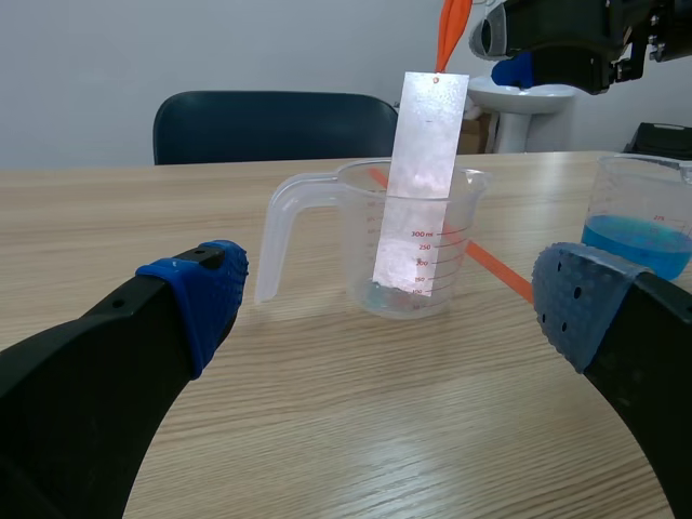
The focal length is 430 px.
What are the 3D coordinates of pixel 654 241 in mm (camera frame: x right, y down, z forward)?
(225, -19, 311)

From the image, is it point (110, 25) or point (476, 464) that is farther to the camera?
point (110, 25)

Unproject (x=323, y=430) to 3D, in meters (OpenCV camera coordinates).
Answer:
(-0.012, 0.075, 0.195)

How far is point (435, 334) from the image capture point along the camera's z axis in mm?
266

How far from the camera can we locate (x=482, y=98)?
7.560 feet

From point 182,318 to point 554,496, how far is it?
0.16 meters

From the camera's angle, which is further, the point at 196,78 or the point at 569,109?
the point at 569,109

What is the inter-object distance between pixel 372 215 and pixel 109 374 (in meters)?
0.17

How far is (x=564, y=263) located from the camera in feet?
0.34

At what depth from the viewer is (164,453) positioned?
0.588 feet

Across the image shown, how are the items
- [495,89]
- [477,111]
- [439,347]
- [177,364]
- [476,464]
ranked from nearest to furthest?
1. [177,364]
2. [476,464]
3. [439,347]
4. [495,89]
5. [477,111]

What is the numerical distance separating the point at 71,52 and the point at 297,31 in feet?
2.32

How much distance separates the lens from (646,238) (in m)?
0.31

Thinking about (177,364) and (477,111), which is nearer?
(177,364)

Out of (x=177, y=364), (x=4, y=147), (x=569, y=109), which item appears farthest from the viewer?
(x=569, y=109)

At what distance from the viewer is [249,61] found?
139.0 cm

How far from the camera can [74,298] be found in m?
0.28

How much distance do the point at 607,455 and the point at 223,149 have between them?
0.68m

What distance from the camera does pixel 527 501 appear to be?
6.65 inches

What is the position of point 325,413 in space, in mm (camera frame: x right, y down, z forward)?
(-11, 70, 204)

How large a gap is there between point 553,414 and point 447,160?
16.6 cm

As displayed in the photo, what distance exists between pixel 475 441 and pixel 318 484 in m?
0.07

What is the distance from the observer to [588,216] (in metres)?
0.35
